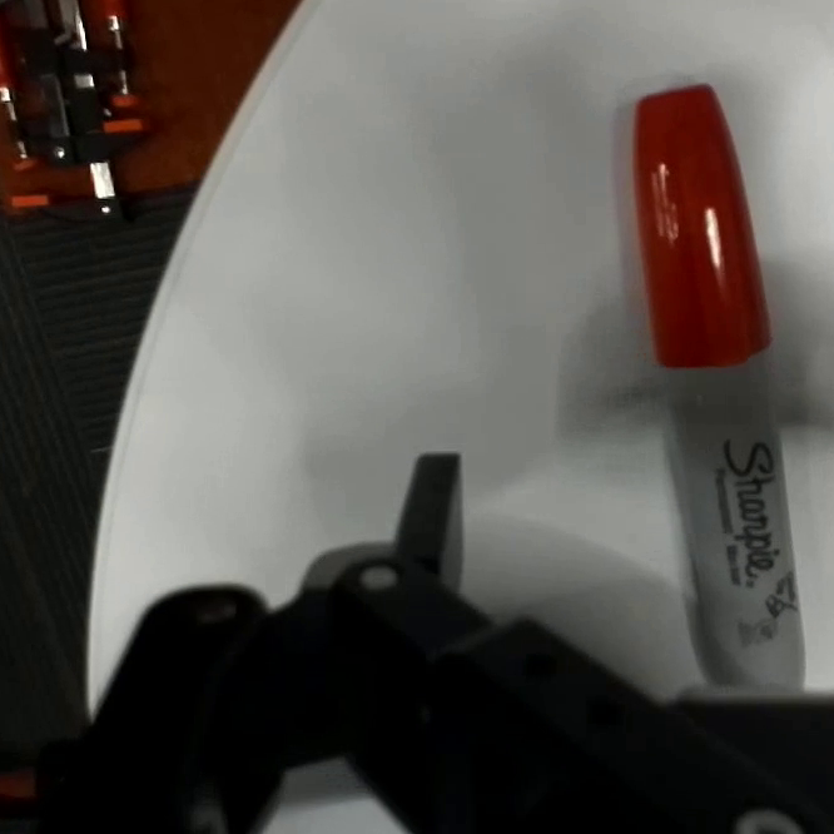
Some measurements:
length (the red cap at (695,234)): 5 cm
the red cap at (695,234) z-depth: 17 cm
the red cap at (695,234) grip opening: 2 cm
